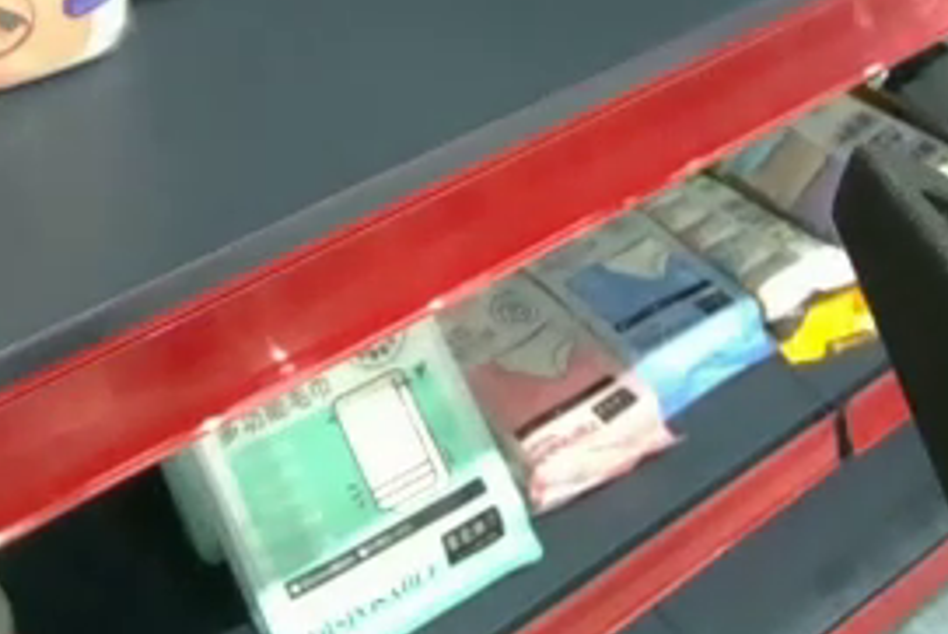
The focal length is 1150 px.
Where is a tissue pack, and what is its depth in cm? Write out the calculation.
Pixel: (372, 523)
Endpoints: (236, 574), (491, 443)
Size in the image = sqrt((491 - 236)**2 + (574 - 443)**2) = 287 px
Actual size ~ 18.0 cm
Distance from the camera = focal length * actual size / size in the image = 1150 * 18.0 / 287 = 72.1 cm
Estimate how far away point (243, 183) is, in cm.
37.0
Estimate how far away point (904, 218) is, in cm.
11.4
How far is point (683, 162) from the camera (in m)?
0.434
